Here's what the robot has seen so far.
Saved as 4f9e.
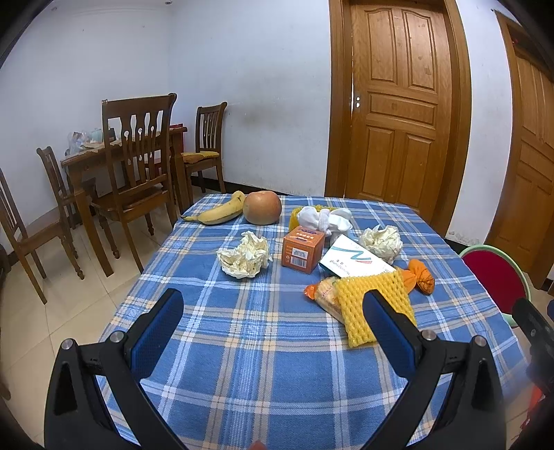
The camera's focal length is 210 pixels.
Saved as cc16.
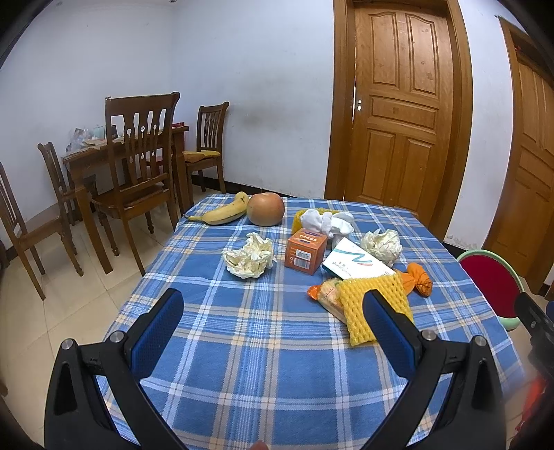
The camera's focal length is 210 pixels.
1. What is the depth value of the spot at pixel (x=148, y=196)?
92.8cm
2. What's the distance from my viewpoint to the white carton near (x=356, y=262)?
25.3cm
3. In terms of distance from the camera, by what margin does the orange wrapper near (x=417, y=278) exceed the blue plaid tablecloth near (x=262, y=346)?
5.9cm
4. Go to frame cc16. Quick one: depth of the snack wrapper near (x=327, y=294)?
22.9cm
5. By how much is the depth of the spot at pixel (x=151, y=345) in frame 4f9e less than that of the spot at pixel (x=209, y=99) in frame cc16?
168.1cm
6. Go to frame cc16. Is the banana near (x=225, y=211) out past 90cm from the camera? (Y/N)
N
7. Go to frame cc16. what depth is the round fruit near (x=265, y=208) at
37.4cm
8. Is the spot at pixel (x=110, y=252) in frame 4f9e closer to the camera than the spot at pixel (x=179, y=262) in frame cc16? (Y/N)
N
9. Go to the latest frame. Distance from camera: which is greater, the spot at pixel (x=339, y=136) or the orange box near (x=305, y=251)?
the spot at pixel (x=339, y=136)
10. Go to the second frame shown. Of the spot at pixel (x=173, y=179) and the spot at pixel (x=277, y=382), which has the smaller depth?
the spot at pixel (x=277, y=382)
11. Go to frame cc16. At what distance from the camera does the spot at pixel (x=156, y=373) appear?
14.6cm
